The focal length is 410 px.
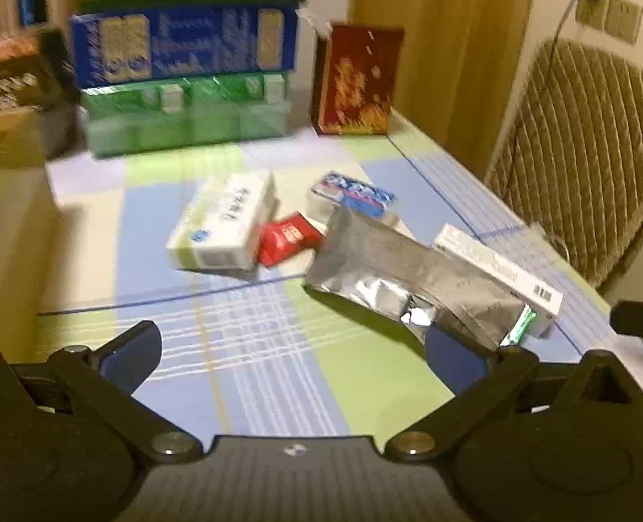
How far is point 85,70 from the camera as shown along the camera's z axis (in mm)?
388

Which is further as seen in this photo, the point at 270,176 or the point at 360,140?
the point at 360,140

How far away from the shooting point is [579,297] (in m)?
0.370

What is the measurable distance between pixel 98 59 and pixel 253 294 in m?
0.333

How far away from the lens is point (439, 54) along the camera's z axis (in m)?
0.782

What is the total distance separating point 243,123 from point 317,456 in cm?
50.4

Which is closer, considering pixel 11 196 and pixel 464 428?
pixel 464 428

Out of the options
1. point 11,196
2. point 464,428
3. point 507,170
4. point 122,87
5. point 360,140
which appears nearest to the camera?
point 464,428

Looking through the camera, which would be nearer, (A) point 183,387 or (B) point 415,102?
(A) point 183,387

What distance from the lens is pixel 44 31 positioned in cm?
35.5

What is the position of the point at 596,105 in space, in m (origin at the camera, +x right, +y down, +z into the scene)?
(0.578, -0.303, 0.667)

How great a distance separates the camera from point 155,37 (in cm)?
39.5

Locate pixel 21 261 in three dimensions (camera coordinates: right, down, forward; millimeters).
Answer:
(-230, 6, 255)

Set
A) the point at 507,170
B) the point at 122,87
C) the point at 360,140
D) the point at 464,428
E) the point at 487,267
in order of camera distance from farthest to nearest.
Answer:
the point at 507,170
the point at 360,140
the point at 122,87
the point at 487,267
the point at 464,428

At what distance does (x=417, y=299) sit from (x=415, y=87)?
26.58 inches

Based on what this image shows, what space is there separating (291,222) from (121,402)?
1.033 feet

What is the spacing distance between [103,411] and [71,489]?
0.076 ft

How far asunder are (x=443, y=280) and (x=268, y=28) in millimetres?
359

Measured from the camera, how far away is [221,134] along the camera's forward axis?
1.666ft

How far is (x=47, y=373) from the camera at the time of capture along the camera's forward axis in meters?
0.080

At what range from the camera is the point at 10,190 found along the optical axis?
24.0 cm

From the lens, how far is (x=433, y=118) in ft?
2.942

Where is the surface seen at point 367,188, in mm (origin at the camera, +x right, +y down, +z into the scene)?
(48, -75, 420)
